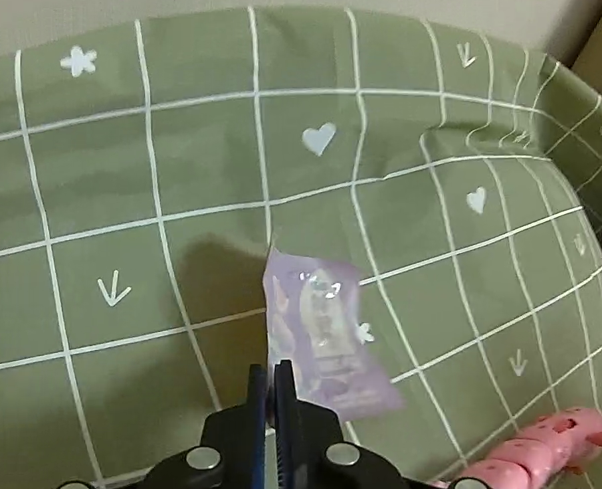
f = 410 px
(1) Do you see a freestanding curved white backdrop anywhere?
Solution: no
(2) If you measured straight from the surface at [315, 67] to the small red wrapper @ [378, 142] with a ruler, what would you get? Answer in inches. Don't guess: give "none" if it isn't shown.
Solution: none
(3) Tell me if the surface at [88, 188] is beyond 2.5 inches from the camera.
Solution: yes
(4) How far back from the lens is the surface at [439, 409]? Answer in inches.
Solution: 6.9 inches
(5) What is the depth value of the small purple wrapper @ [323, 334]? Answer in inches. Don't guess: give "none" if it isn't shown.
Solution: 6.3 inches
